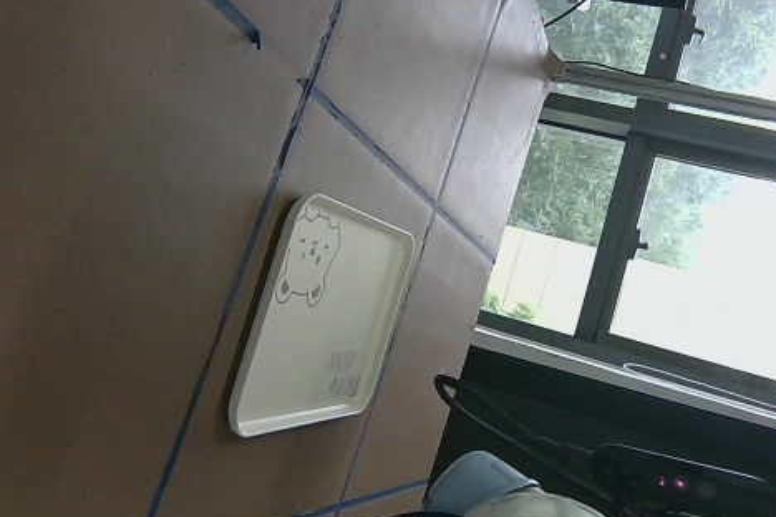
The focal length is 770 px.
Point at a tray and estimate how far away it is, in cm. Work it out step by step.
Location: (329, 307)
Edges: (291, 426), (358, 211)
Apparent span = sqrt((358 - 291)^2 + (426 - 211)^2) = 225 px
True span: about 22.2 cm
Distance from the camera = focal length * true span / apparent span = 770 * 22.2 / 225 = 76.0 cm
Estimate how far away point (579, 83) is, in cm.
145.4
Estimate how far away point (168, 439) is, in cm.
57.7
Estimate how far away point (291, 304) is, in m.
0.708
